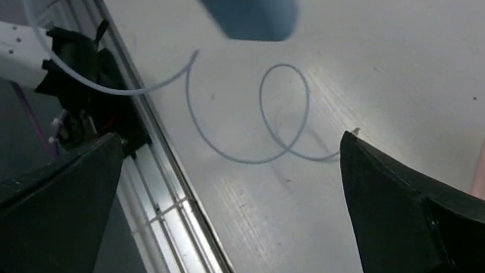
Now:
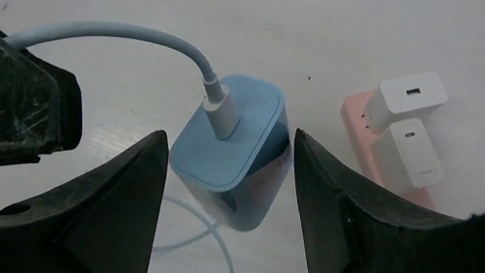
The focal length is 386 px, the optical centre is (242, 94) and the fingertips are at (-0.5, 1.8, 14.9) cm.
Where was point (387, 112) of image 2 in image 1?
out of view
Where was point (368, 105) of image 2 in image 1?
out of view
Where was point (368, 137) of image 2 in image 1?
out of view
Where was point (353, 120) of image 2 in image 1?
out of view
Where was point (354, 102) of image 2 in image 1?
out of view
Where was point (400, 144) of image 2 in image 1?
out of view
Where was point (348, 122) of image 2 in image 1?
[481, 151]
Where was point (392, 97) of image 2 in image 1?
out of view
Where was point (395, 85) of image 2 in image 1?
out of view
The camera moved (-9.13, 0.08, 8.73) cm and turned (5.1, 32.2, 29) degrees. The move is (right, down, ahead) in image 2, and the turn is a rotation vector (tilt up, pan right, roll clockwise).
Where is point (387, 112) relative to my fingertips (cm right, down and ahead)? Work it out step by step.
Same point in image 1: out of view, so can't triangulate
Depth by eye ≈ 32.7 cm
Right of the camera = (x - centre x) · depth / focal length = (387 - 242) · 32.7 / 386 = 12.3 cm
Down from the camera = (y - centre y) · depth / focal length = (112 - 94) · 32.7 / 386 = 1.5 cm
Offset = (right, down, depth) - fingertips = (12.3, 1.5, 32.7) - (-0.5, 1.8, 14.9) = (12.8, -0.3, 17.8) cm
Is that point where the fingertips would close? no
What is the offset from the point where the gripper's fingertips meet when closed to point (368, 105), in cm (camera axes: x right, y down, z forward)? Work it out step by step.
Same point in image 1: out of view, so can't triangulate
Depth by eye ≈ 36.7 cm
Right of the camera = (x - centre x) · depth / focal length = (368 - 242) · 36.7 / 386 = 12.0 cm
Down from the camera = (y - centre y) · depth / focal length = (105 - 94) · 36.7 / 386 = 1.0 cm
Offset = (right, down, depth) - fingertips = (12.0, 1.0, 36.7) - (-0.5, 1.8, 14.9) = (12.5, -0.8, 21.8) cm
Is that point where the fingertips would close? no
